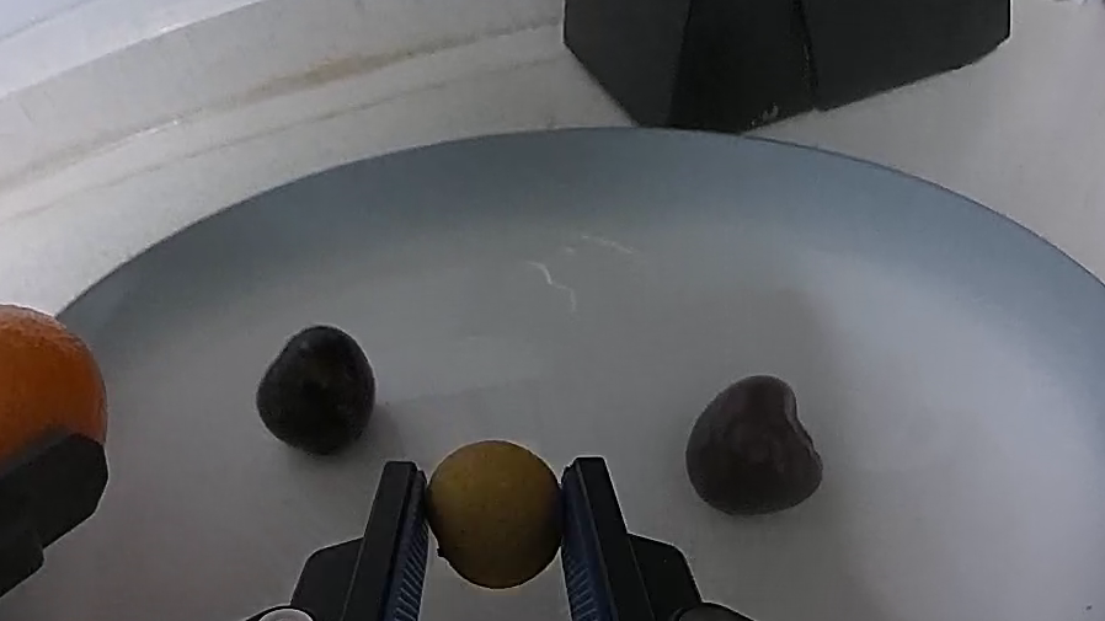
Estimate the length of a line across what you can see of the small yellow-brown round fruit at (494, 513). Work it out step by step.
Real size: about 2.3 cm
Opposite edges: (494, 440), (494, 589)
Apparent size = 589 - 440 = 149 px
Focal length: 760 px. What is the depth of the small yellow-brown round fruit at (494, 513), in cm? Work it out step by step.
Distance from the camera = focal length * real size / apparent size = 760 * 2.3 / 149 = 11.7 cm
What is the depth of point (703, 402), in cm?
17.2
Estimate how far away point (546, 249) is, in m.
0.209
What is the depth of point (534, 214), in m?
0.212
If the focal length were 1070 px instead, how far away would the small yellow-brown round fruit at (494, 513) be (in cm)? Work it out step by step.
Distance from the camera = focal length * real size / apparent size = 1070 * 2.3 / 149 = 16.5 cm
